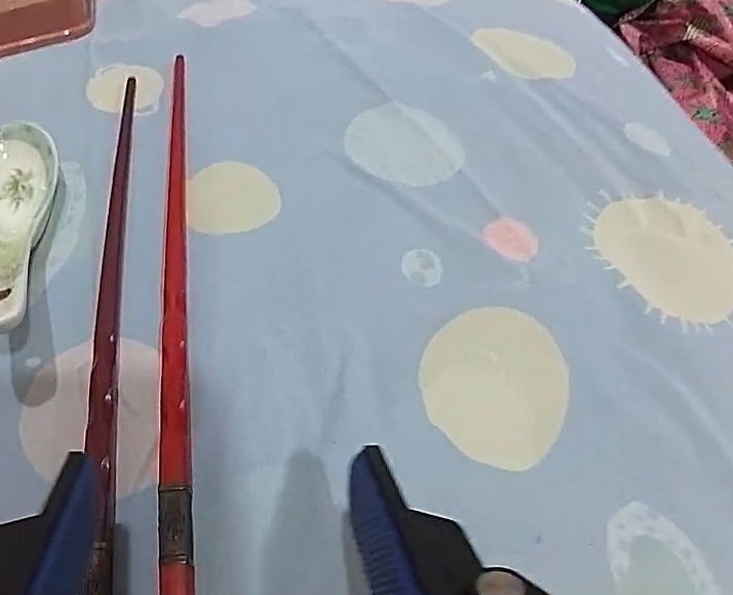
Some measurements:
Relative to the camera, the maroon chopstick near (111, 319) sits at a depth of 17.2 centimeters.
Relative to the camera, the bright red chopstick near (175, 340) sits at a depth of 17.0 centimeters.
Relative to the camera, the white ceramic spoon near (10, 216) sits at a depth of 19.4 centimeters.
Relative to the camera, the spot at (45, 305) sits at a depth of 17.3 centimeters.
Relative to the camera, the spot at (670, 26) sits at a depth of 83.8 centimeters.
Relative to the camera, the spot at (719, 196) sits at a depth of 24.6 centimeters.
